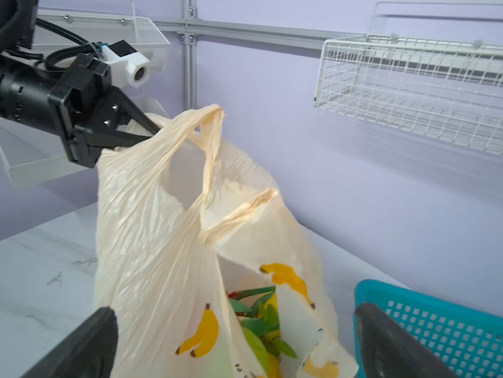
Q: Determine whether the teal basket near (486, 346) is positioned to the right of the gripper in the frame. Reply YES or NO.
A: YES.
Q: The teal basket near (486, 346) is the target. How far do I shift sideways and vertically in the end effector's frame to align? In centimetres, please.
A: right 33.7; down 25.4
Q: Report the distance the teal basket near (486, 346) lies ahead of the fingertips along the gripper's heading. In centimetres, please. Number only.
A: 13.6
